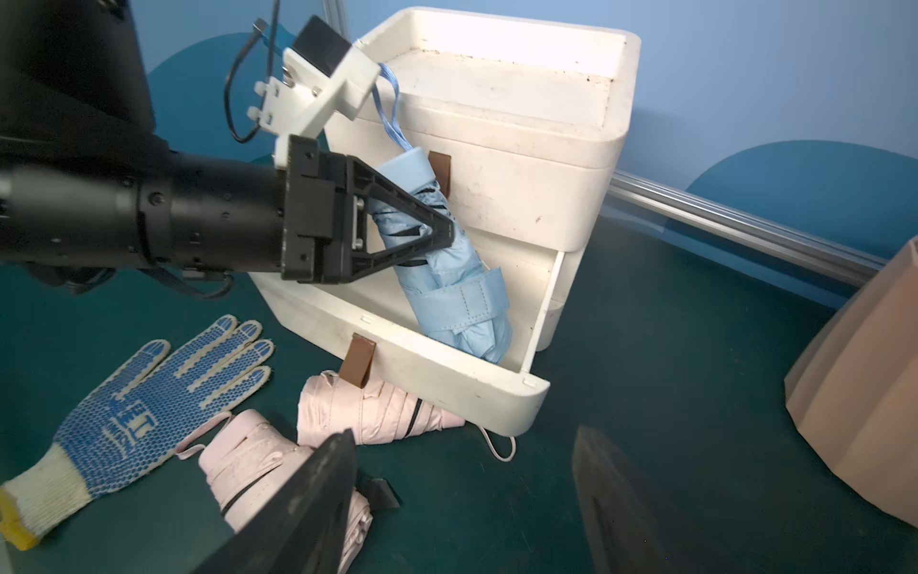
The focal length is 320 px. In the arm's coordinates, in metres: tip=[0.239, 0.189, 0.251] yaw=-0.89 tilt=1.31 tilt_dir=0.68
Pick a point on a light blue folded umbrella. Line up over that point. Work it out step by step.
Light blue folded umbrella: pixel (458, 293)
Spot straight below the gripper: below the image
Offset right in the image ~ 0.001 m
Offset up in the image ~ 0.150 m
Image right, in the arm's axes = (cos(yaw), sin(yaw)) = (cos(-0.89), sin(-0.89)) = (0.629, -0.777)
Image up, in the arm's axes = (-sin(yaw), cos(yaw)) = (0.777, 0.629)
Move = offset right * image right + offset up * image up = 0.001 * (0.629, -0.777) + 0.150 * (0.777, 0.629) = (0.117, 0.094) m
New position = tip + move = (0.239, 0.189) + (0.117, 0.094) = (0.356, 0.283) m
Length of the move = sqrt(0.117**2 + 0.094**2) = 0.150 m
Lined up before the move (within 0.02 m)? 0.150 >= 0.02, so no
